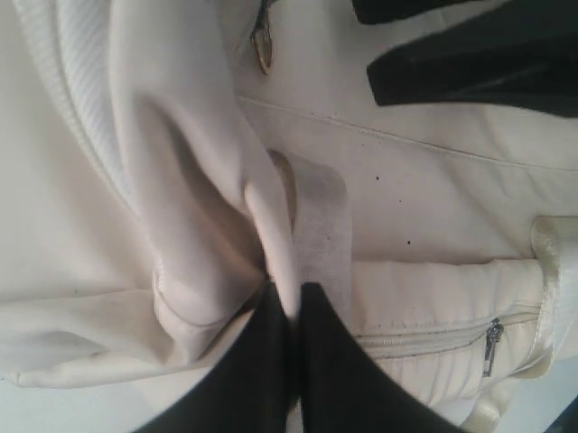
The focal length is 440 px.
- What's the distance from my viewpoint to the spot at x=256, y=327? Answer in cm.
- Roughly 9.0 cm.
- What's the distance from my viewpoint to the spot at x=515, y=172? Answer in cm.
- Roughly 25.0 cm.
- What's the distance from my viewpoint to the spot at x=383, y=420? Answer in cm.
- Roughly 6.1 cm.
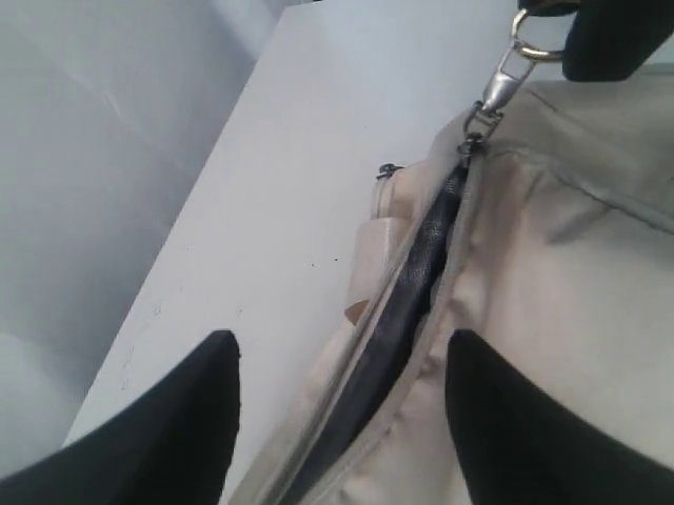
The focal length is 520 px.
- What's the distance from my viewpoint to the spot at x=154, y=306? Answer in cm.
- Roughly 51.5 cm.
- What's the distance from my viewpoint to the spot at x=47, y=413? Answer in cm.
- Roughly 56.0 cm.
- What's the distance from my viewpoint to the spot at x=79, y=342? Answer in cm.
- Roughly 58.4 cm.
